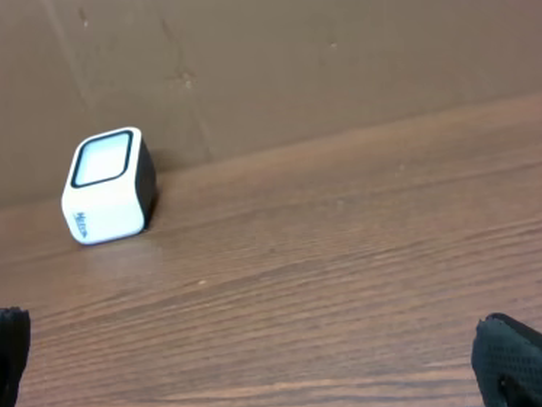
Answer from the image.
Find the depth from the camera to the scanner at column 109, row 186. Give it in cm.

52.6 cm.

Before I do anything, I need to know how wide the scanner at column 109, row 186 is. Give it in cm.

11.7 cm.

